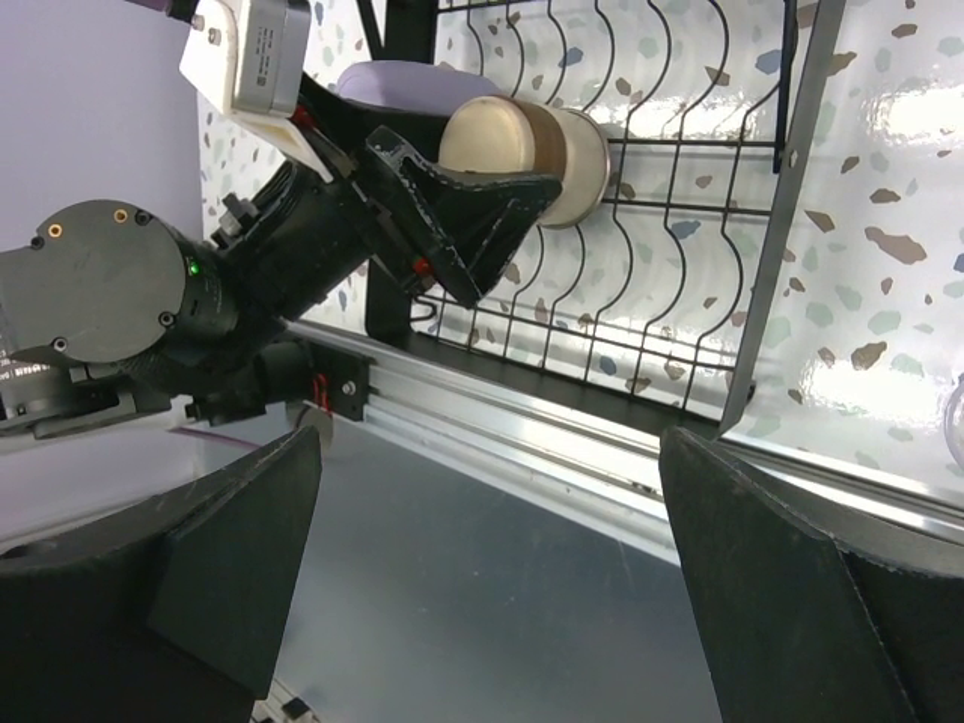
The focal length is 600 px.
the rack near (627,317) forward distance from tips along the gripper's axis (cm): 20.8
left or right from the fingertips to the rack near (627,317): right
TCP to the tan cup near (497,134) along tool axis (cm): 22.2
